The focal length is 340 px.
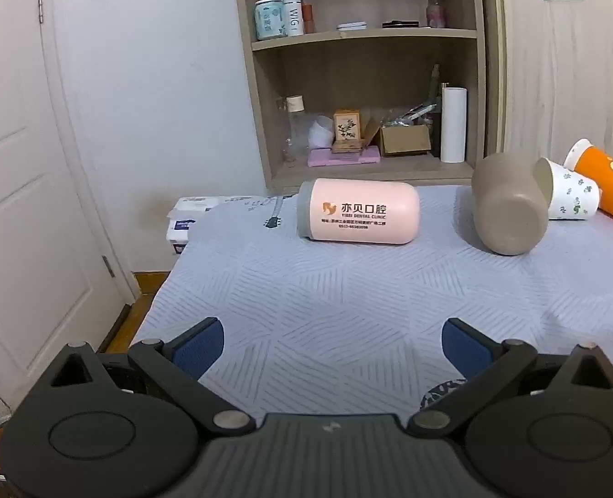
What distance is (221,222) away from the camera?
1.348 ft

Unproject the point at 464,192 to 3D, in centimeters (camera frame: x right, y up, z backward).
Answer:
(20.8, 7.5, -41.3)

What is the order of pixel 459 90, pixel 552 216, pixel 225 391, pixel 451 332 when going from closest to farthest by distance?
1. pixel 451 332
2. pixel 225 391
3. pixel 552 216
4. pixel 459 90

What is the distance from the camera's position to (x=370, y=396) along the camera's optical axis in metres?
0.192

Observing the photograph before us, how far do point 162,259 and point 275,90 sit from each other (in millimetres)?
903

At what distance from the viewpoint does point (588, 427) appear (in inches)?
1.70

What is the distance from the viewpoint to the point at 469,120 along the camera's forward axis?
67.3 cm

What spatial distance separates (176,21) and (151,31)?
3.79 inches

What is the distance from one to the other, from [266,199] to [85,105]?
1.069m

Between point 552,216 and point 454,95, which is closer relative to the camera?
point 552,216

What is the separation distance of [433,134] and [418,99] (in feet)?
0.517

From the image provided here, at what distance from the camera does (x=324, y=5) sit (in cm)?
74.2

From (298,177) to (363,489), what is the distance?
0.754 metres

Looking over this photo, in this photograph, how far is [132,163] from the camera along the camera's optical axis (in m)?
1.129

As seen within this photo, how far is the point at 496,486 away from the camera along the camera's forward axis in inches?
1.52

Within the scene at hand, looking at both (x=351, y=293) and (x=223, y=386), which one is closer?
(x=223, y=386)

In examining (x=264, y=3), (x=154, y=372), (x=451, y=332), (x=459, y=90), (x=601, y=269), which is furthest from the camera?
(x=459, y=90)

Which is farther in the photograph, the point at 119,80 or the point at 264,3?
the point at 119,80

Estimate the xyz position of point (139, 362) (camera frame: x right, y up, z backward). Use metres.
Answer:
(-0.045, -0.030, -0.079)

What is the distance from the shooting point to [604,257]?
10.19 inches

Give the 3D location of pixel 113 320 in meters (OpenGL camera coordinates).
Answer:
(-0.843, -0.313, -1.292)

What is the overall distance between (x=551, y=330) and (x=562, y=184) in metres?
0.188

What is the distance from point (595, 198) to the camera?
0.954 ft
